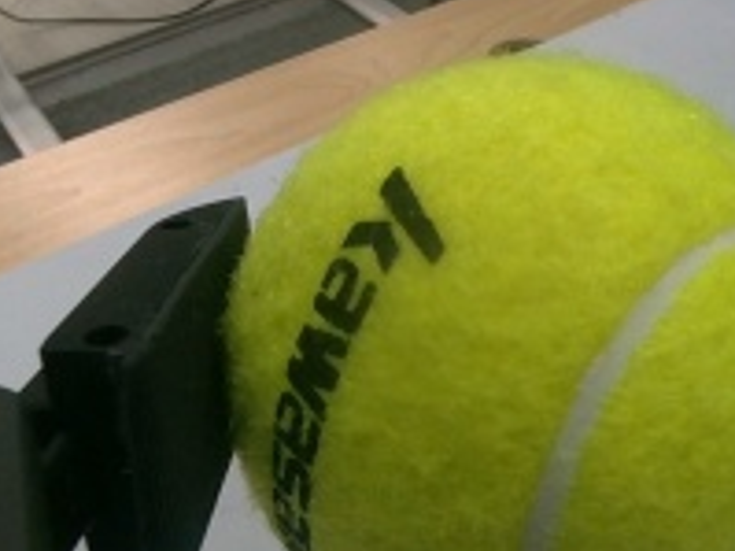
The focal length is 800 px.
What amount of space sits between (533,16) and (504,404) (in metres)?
0.493

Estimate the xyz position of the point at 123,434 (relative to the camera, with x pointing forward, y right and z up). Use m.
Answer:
(0.078, -0.023, -0.015)

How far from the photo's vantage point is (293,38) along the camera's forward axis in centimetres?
181.6

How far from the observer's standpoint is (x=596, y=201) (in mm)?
72

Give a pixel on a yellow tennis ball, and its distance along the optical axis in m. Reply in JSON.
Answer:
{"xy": [533, 356], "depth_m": 0.070}

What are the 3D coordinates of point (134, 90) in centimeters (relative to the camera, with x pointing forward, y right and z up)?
(166.6, -45.2, 36.2)

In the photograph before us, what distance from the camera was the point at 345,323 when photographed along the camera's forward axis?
0.077 m

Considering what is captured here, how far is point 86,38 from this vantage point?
181.8 cm

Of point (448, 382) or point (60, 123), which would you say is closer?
point (448, 382)

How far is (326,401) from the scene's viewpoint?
0.079 metres

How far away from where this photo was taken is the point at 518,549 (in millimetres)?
73

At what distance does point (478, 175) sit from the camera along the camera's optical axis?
0.075m

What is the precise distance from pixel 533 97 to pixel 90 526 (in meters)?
0.063

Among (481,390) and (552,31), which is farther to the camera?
(552,31)

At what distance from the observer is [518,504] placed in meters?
0.071

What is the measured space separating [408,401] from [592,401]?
17mm

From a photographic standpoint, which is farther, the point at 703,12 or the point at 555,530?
the point at 703,12

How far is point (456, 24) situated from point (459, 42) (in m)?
0.024
